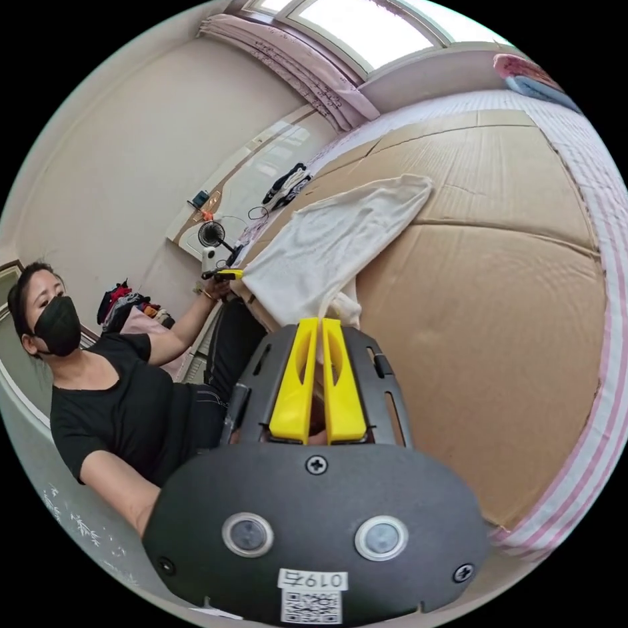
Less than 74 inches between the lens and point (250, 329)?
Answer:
yes
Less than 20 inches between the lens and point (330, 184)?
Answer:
no
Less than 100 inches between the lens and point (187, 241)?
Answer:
yes
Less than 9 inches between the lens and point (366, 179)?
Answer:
no
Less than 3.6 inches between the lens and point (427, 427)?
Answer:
no
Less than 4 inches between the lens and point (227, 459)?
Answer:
yes
